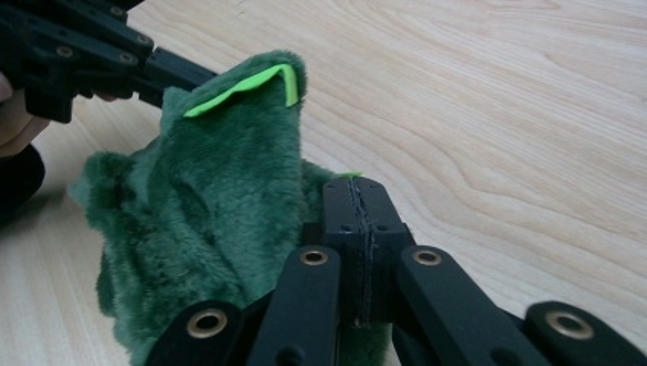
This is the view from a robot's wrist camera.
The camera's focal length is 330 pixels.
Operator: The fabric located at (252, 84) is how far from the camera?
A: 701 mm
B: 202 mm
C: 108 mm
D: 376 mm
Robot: C: 108 mm
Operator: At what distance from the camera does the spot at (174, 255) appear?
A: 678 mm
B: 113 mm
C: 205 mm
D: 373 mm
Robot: B: 113 mm
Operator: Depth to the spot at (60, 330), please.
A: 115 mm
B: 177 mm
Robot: B: 177 mm
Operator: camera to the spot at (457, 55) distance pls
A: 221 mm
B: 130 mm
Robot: A: 221 mm
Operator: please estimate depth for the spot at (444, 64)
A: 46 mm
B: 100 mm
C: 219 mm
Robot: C: 219 mm
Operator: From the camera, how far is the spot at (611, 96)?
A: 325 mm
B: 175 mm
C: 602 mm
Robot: B: 175 mm
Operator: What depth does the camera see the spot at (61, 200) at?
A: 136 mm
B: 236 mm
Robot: B: 236 mm
